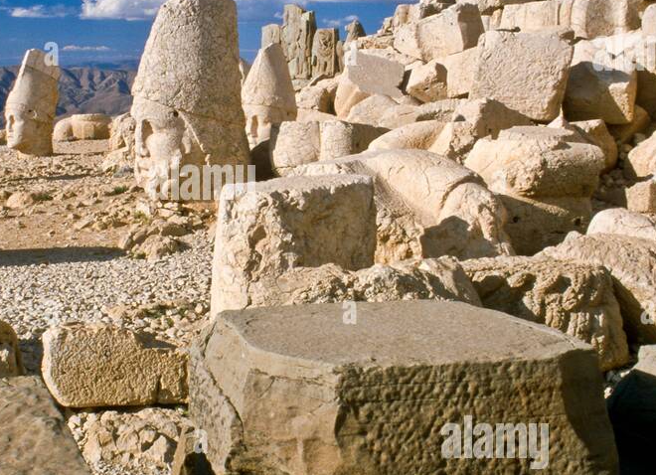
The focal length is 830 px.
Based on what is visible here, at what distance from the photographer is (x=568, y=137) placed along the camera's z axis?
7026 millimetres

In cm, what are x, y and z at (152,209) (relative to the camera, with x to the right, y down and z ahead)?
(-184, -30, 854)

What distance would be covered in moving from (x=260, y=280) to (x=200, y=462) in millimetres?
1715

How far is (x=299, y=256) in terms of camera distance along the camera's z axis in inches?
162

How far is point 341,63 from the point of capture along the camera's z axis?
56.8ft

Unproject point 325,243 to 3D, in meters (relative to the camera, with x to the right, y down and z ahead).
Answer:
(-0.02, 0.03, 4.27)

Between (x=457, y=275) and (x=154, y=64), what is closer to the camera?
(x=457, y=275)

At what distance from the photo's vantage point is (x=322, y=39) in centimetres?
1776

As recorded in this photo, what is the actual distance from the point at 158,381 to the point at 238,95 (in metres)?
5.29

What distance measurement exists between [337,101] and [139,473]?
26.6 ft

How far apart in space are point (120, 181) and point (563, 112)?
204 inches

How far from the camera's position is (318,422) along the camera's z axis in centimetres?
194

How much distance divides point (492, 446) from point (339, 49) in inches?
637

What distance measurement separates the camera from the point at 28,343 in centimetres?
485

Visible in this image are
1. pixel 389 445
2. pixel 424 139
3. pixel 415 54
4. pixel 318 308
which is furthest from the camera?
pixel 415 54

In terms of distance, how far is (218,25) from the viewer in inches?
331

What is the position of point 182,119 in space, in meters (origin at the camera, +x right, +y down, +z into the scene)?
(-1.50, -1.22, 8.41)

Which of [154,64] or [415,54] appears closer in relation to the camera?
[154,64]

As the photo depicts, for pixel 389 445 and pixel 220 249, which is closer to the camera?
pixel 389 445

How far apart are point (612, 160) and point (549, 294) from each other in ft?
14.9

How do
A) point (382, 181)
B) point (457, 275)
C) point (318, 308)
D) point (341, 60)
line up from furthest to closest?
1. point (341, 60)
2. point (382, 181)
3. point (457, 275)
4. point (318, 308)

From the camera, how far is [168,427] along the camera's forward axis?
3735 mm

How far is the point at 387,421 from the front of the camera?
1963mm
